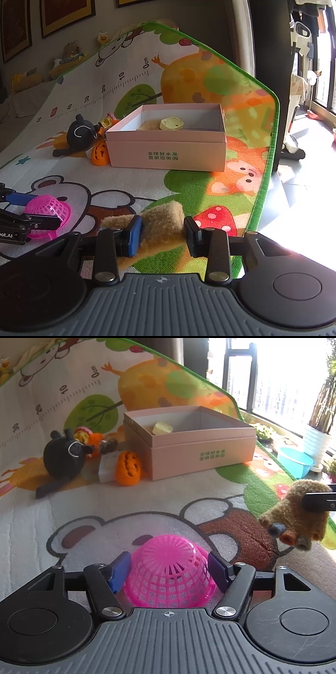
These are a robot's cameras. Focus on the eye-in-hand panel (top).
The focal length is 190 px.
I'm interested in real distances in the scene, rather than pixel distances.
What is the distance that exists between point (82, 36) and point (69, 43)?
0.453 feet

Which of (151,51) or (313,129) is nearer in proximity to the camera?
(151,51)

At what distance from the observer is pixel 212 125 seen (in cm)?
45.7

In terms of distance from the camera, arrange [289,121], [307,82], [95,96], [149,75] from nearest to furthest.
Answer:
[149,75] → [95,96] → [289,121] → [307,82]

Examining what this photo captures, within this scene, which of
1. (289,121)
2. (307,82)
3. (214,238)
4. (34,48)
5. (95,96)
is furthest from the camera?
(307,82)

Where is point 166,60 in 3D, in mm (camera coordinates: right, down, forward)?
(-2, -352, 565)

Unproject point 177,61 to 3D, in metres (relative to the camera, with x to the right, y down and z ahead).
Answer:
(0.033, -0.341, 0.552)

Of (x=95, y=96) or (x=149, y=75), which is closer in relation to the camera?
(x=149, y=75)

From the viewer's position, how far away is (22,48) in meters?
1.406

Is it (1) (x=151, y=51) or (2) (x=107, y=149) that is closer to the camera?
(2) (x=107, y=149)

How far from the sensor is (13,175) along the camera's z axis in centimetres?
34.0

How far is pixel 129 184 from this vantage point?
29.7cm

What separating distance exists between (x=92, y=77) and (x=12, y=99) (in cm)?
168.0

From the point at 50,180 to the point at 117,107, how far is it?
39.8cm

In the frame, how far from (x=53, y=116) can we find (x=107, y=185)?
0.678 m

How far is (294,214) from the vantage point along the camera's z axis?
92.3 centimetres

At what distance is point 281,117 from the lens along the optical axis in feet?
3.341

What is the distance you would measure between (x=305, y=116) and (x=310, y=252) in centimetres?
260.9

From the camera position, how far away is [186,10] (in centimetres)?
103.9

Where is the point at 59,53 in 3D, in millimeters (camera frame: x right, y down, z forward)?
(-1019, -1105, 1374)

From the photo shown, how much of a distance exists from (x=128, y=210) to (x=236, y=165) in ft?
0.654

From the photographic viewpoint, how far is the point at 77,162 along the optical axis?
37.5 centimetres

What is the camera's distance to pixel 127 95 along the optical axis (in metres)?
0.623
